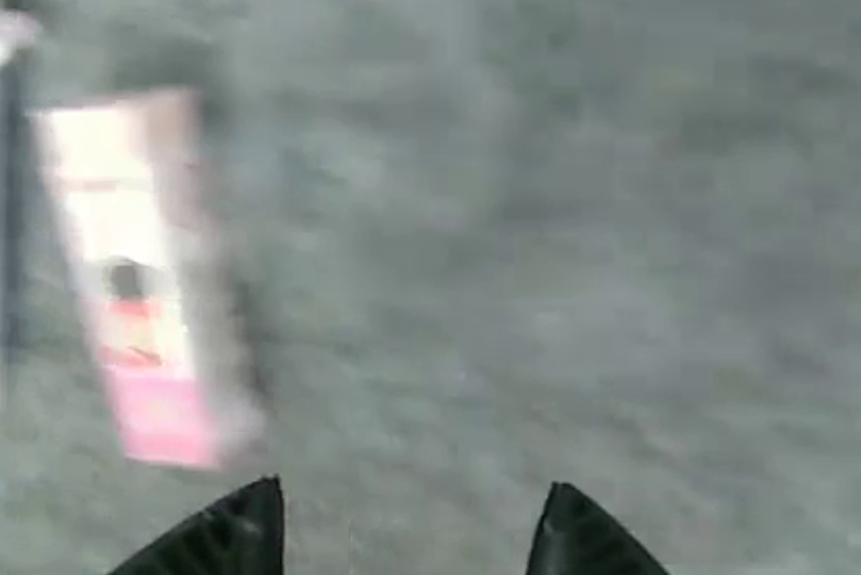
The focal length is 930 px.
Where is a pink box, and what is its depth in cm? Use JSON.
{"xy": [121, 158], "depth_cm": 13.2}
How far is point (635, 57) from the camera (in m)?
0.138
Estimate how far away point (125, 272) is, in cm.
14.0
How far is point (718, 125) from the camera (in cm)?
14.2
